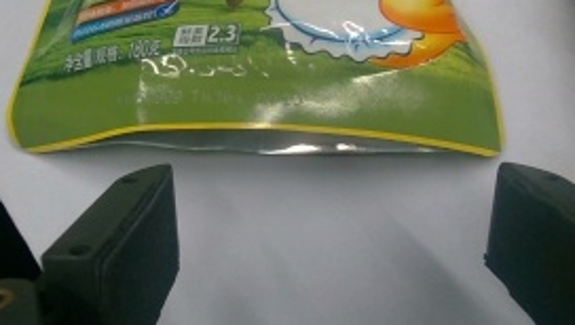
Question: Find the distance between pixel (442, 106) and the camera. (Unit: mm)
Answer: 124mm

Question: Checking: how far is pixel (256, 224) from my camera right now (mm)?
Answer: 126mm

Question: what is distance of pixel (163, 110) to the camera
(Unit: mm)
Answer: 121mm

